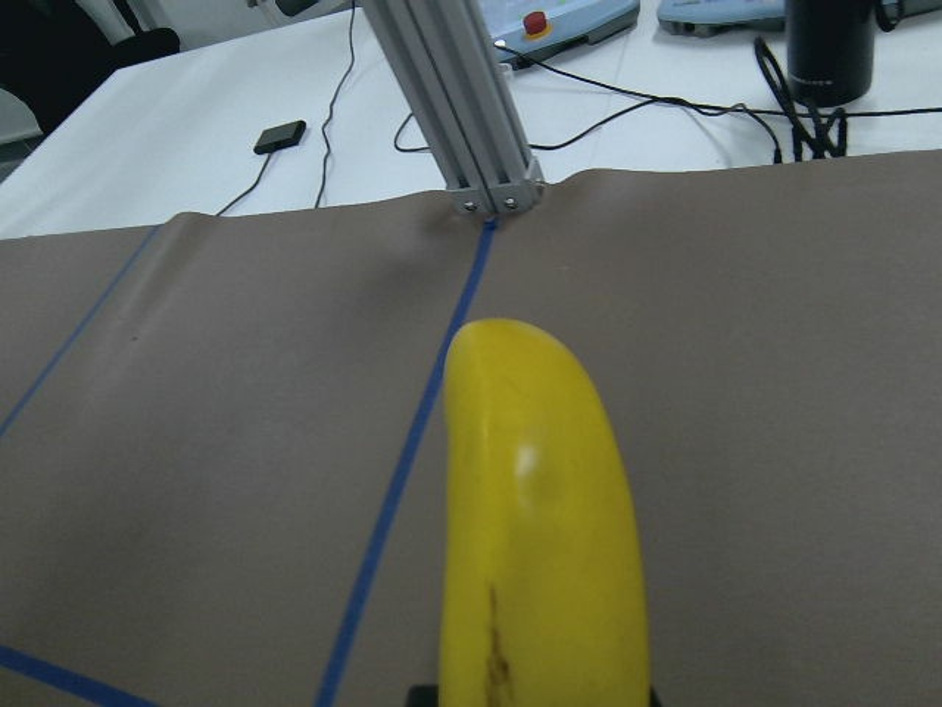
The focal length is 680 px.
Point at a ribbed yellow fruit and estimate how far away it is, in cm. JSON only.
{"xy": [545, 619], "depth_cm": 12.1}
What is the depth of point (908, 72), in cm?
60.7
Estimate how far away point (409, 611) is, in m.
0.336
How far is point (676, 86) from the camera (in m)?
0.724
